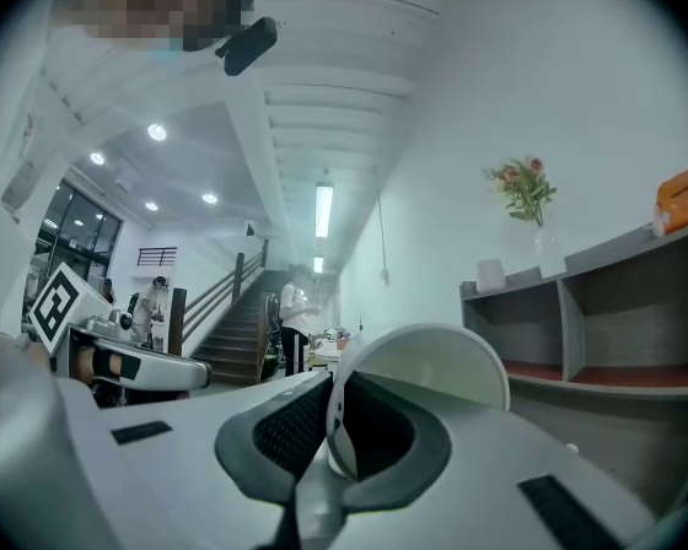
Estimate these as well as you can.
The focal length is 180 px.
pixel 208,171 further than 1 metre from cam
1) No
2) Yes
2) Yes
pixel 387,206 further than 0.74 metres from cam
1) No
2) Yes
2) Yes
pixel 317,190 further than 4 metres from cam
1) No
2) Yes
1) No
pixel 195,213 further than 7 metres from cam
1) Yes
2) No
2) No
pixel 178,325 further than 5.7 metres from cam
1) No
2) Yes
1) No
